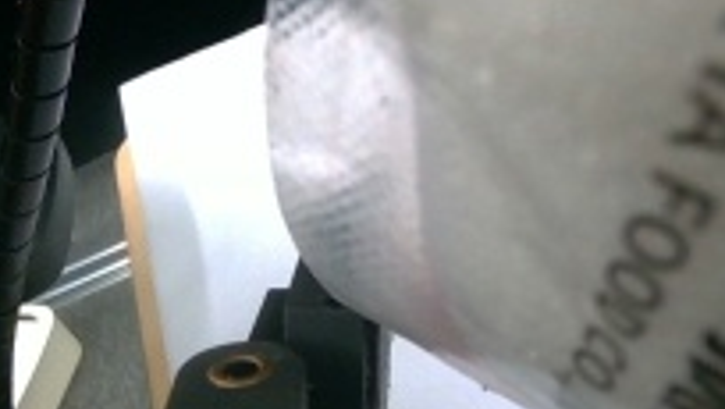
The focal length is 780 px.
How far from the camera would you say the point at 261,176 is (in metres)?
0.325

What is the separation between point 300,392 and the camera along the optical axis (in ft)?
0.251

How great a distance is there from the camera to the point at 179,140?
357 millimetres

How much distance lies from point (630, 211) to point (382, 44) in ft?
0.079

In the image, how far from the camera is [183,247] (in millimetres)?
313

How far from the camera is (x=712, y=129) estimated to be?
0.046m

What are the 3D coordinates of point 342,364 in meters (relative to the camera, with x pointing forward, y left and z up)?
(0.087, 0.002, -0.018)

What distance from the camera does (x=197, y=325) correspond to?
28.5 centimetres

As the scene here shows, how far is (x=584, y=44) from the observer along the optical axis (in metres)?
0.049

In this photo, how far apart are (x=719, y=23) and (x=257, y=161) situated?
29.5 centimetres

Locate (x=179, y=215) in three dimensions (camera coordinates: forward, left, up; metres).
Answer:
(0.326, 0.074, -0.004)

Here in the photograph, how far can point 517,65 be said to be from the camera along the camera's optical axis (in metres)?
0.053

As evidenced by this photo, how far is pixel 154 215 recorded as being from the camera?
1.087 ft

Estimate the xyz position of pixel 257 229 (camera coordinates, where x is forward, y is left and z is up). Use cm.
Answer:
(30.6, 4.0, -1.0)

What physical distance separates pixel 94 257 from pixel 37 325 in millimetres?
187

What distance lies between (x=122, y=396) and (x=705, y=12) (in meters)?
1.224
